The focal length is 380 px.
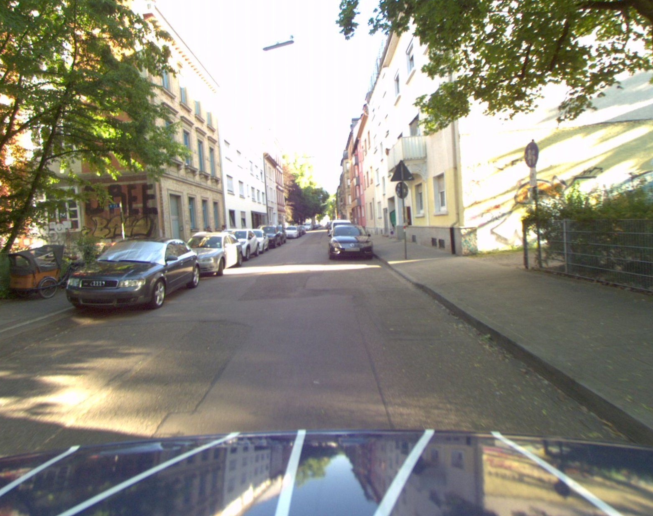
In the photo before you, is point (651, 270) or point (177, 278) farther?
point (177, 278)

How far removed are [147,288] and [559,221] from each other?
8.24 m

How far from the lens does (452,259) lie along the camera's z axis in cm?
1339

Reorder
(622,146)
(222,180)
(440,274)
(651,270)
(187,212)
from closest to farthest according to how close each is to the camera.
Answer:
(651,270), (440,274), (622,146), (187,212), (222,180)

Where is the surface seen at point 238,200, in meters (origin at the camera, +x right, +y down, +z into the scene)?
(-7.62, -4.93, 31.55)

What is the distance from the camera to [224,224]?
2672 cm

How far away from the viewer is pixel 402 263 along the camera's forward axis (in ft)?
45.4

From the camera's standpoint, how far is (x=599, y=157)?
1239cm

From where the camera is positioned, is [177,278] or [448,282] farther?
[448,282]

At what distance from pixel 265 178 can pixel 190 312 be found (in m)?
40.4

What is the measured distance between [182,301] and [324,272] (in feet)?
17.6

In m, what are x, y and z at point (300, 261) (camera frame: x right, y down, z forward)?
(-1.25, 0.14, 16.90)

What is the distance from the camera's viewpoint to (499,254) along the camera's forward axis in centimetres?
1273

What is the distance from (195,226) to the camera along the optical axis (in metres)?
21.4

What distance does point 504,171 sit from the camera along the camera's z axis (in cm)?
1246

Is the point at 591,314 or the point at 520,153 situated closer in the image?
the point at 591,314

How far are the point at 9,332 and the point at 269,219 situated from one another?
41.6 m

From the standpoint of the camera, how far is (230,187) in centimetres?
2942

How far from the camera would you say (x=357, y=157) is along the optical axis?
47.9m

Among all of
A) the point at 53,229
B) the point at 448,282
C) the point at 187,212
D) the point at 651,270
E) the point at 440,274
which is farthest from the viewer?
the point at 187,212

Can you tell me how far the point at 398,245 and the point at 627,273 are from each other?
15.7 m

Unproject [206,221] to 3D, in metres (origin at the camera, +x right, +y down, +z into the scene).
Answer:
(-7.76, -2.38, 23.61)

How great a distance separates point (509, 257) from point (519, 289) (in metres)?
4.98
